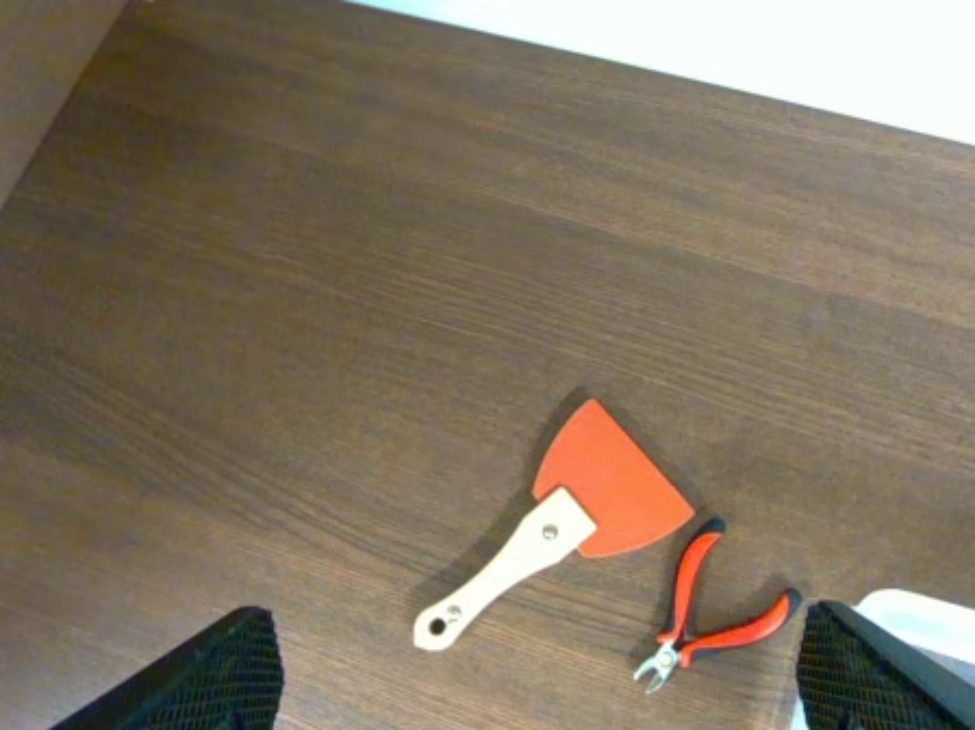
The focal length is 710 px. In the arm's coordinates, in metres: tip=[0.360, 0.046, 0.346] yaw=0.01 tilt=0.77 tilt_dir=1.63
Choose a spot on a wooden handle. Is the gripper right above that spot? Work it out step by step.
Wooden handle: at (554, 529)
Spot straight below the gripper: (571, 629)
Error right in the image ~ -0.010 m
Error up in the image ~ 0.060 m
Image right, in the arm's axes = (cos(yaw), sin(yaw)) = (cos(0.01), sin(0.01)) = (1.000, 0.010)
Image up, in the arm's axes = (-sin(yaw), cos(yaw)) = (-0.010, 1.000)
Move = error right * image right + error up * image up = -0.010 * (1.000, 0.010) + 0.060 * (-0.010, 1.000) = (-0.011, 0.060) m
New position = tip + move = (0.360, 0.046) + (-0.011, 0.060) = (0.349, 0.106) m
Distance to move = sqrt((-0.011)**2 + 0.060**2) = 0.061 m
Lined up (within 0.02 m)? 0.061 >= 0.02, so no
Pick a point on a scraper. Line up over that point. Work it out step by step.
Scraper: at (613, 507)
Spot straight below the gripper: (571, 629)
Error right in the image ~ 0.027 m
Error up in the image ~ 0.074 m
Image right, in the arm's axes = (cos(yaw), sin(yaw)) = (cos(0.01), sin(0.01)) = (1.000, 0.010)
Image up, in the arm's axes = (-sin(yaw), cos(yaw)) = (-0.010, 1.000)
Move = error right * image right + error up * image up = 0.027 * (1.000, 0.010) + 0.074 * (-0.010, 1.000) = (0.026, 0.074) m
New position = tip + move = (0.360, 0.046) + (0.026, 0.074) = (0.386, 0.120) m
Distance to move = sqrt(0.026**2 + 0.074**2) = 0.078 m
Already lined up (within 0.02 m)? 0.078 >= 0.02, so no
